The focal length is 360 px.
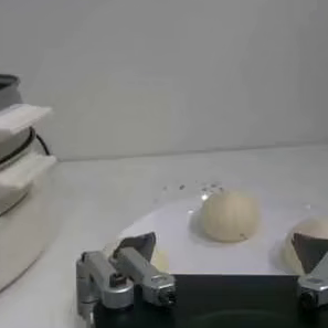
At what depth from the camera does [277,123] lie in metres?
0.70

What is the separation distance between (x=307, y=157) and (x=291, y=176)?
0.09 m

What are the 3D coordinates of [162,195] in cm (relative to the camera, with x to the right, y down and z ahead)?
(0.0, 5.3, 61.0)

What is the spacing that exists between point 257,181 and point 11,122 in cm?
40.2

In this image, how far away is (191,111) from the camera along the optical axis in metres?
0.72

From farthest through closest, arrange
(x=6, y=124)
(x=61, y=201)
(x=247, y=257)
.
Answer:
(x=61, y=201)
(x=247, y=257)
(x=6, y=124)

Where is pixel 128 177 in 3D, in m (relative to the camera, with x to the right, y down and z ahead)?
(-0.063, 0.024, 0.687)

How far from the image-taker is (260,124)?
0.71m

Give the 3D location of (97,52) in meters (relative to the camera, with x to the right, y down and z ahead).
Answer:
(-0.124, -0.212, 0.702)

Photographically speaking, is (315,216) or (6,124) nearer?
(6,124)

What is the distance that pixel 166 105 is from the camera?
72.2 cm

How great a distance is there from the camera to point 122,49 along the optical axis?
69.2 centimetres

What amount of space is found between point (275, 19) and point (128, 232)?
1.471 ft

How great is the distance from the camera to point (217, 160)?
2.338ft

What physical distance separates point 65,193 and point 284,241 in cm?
38.5

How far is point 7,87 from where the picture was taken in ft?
1.39

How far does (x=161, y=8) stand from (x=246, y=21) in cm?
15.5

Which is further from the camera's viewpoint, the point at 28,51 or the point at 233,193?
the point at 28,51

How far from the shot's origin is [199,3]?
2.080 feet

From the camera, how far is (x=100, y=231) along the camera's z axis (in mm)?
535

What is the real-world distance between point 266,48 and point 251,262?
0.41 meters

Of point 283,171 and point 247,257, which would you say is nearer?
point 247,257

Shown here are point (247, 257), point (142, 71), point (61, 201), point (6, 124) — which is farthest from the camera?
point (142, 71)
